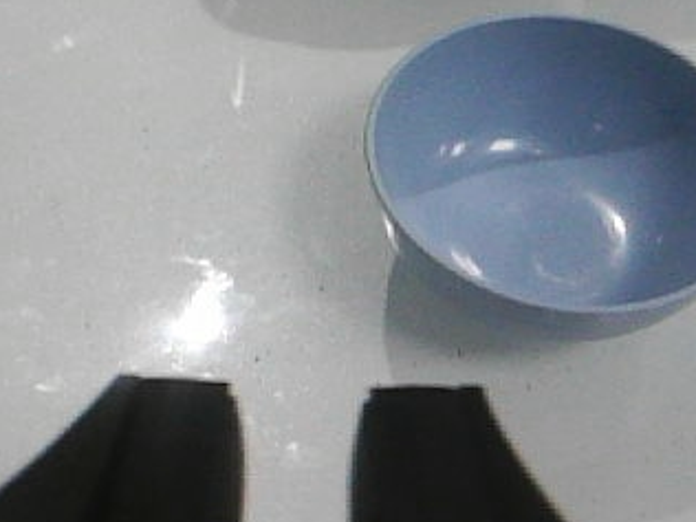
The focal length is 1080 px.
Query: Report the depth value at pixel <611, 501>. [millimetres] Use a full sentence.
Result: The distance from the camera to pixel <611, 501> is 357 mm.
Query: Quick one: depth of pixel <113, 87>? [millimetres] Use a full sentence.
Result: In camera coordinates, pixel <113, 87> has a depth of 452 mm.
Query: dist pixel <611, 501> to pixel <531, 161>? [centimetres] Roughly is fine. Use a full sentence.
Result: The actual distance between pixel <611, 501> and pixel <531, 161> is close to 14 cm.
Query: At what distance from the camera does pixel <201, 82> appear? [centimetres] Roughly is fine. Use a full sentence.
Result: The depth of pixel <201, 82> is 46 cm.
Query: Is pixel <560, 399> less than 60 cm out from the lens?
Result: Yes
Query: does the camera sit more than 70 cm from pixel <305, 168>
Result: No
